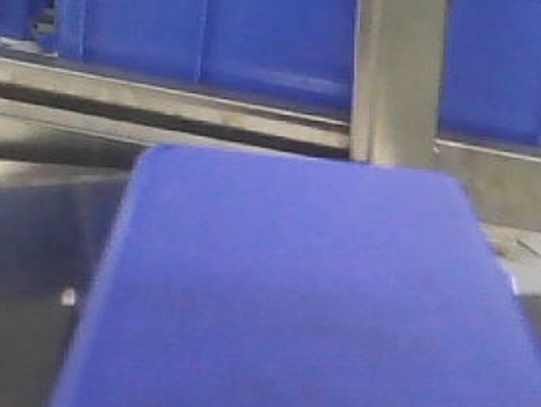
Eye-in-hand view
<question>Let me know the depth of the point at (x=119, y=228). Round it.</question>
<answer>11 cm.</answer>
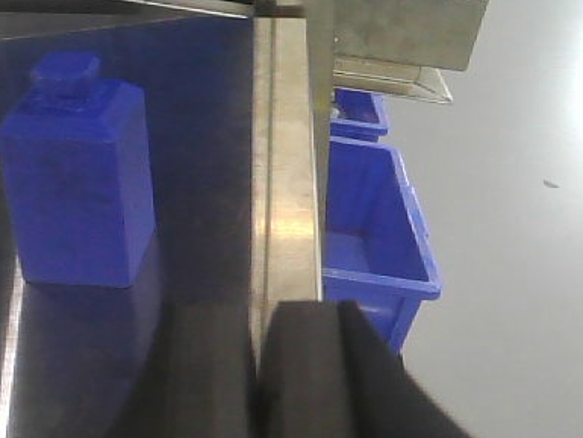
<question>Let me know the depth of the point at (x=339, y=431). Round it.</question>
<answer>9 cm.</answer>
